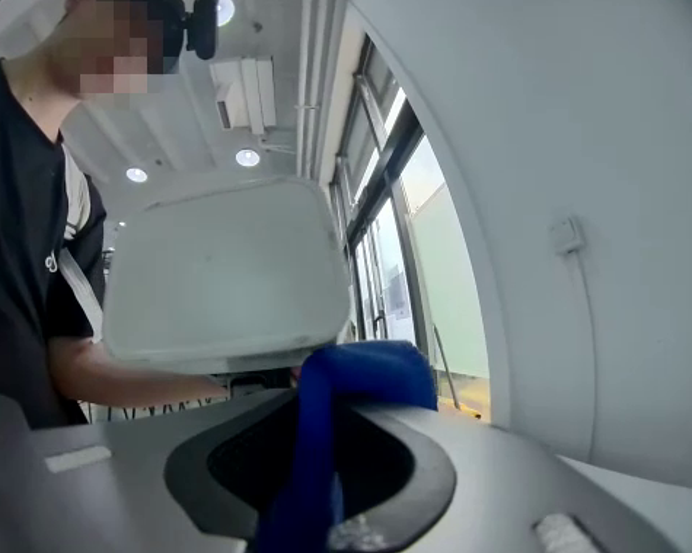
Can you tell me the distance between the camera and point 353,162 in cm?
370.7

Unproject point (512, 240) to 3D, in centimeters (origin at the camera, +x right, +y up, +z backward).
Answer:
(52.4, 11.4, -62.4)

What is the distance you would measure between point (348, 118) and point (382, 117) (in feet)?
4.638

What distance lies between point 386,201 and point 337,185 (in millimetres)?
2920

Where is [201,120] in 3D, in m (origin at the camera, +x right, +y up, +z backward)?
(-2.613, 3.005, -3.151)

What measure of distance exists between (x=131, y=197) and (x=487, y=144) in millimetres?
6850

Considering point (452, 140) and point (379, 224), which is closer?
point (452, 140)

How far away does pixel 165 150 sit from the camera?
345.6 cm

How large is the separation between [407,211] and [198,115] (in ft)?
13.669

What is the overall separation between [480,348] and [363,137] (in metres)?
3.231

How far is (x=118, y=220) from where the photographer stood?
3.499 meters

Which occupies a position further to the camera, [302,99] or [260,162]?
[260,162]

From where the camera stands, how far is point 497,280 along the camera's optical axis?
68.2 centimetres

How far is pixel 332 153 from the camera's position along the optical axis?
4057 millimetres

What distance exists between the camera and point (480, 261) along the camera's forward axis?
0.739 m

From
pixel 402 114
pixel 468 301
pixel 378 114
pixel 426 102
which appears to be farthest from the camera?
pixel 378 114

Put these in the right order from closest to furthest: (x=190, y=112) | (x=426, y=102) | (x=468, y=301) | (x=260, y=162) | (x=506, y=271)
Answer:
(x=506, y=271) < (x=426, y=102) < (x=468, y=301) < (x=190, y=112) < (x=260, y=162)

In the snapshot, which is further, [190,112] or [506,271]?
[190,112]

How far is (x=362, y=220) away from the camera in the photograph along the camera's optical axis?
2820 mm

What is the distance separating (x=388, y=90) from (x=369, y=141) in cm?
86.2

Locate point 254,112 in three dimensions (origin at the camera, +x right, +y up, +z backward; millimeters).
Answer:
(-1620, 3087, -3378)

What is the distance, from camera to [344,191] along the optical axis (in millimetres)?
3840

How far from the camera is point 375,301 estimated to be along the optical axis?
2.566 meters
